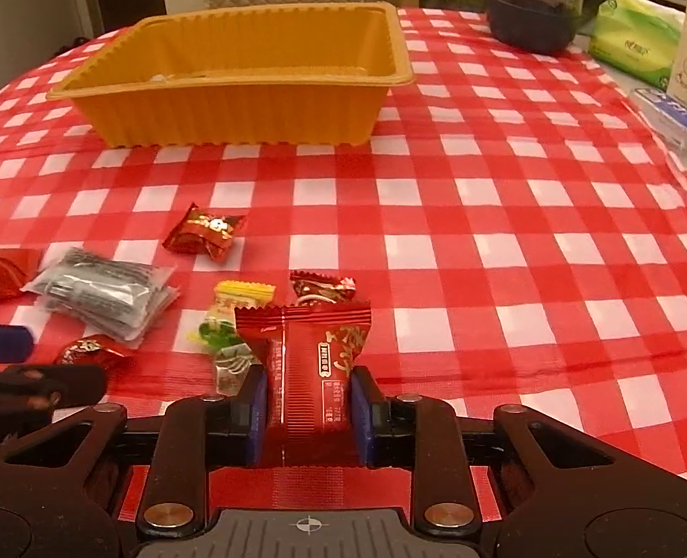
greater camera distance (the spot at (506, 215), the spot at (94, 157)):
the spot at (94, 157)
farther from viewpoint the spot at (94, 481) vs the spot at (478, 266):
the spot at (478, 266)
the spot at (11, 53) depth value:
191.7 cm
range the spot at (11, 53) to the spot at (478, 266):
277.5 cm
